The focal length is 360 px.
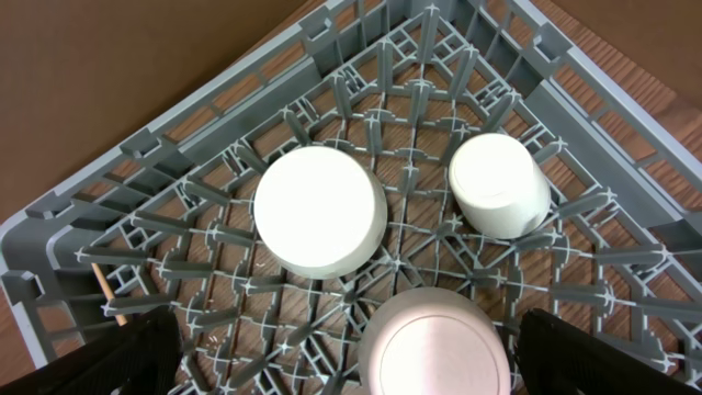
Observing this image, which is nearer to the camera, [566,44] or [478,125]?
[566,44]

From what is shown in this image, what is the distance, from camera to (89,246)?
36.7 cm

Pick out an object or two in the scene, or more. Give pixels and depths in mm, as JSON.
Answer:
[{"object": "thin wooden stick", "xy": [104, 288], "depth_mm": 363}, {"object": "upturned white bowl", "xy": [318, 209], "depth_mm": 280}]

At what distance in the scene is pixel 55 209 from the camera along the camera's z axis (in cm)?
31.6

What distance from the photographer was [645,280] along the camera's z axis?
1.056 feet

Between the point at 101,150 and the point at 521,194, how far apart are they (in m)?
0.43

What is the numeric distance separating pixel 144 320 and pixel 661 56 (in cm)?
49.0

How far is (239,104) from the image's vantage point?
1.144 ft

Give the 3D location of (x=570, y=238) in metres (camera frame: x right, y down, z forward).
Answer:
(0.219, 0.042, 0.347)

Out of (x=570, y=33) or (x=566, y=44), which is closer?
(x=566, y=44)

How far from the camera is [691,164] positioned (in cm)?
26.6

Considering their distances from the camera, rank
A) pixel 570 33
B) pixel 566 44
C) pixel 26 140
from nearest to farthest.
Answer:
pixel 566 44
pixel 26 140
pixel 570 33

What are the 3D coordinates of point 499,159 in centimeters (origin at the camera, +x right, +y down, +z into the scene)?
(10.7, -2.6, 25.0)

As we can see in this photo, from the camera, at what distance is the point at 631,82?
379 millimetres

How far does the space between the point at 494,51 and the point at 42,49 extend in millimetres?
408

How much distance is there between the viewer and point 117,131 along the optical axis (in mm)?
395

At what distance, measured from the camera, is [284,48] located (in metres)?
0.32

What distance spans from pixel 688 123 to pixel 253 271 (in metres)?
0.47
